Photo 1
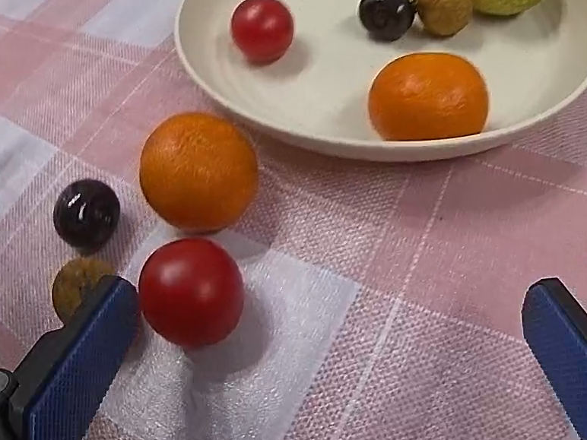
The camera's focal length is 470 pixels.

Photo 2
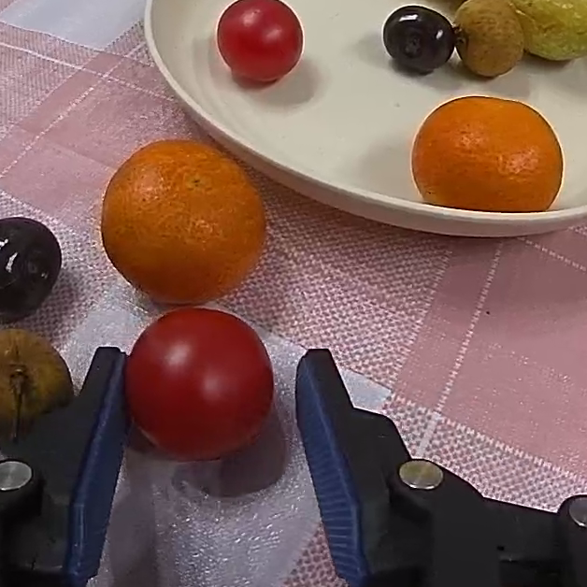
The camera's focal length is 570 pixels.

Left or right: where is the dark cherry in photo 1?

right

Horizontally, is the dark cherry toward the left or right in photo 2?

left

